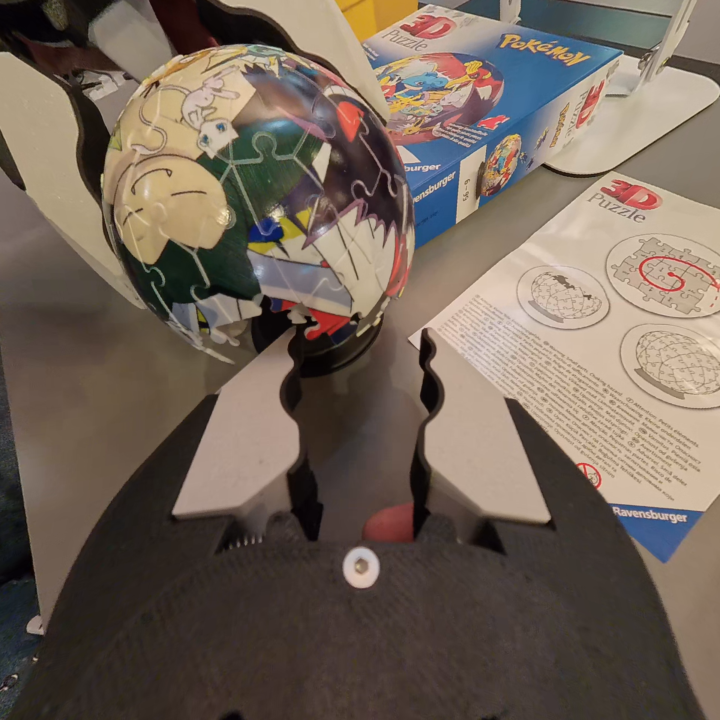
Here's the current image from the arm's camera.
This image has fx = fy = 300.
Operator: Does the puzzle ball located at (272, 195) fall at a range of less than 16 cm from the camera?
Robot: yep
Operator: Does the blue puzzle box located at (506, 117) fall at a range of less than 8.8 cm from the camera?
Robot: nope
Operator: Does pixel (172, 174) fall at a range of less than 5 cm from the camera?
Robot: nope
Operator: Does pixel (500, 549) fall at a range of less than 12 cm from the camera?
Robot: yep
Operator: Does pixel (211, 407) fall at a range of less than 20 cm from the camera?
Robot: yep
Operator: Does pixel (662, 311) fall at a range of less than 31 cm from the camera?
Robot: yep
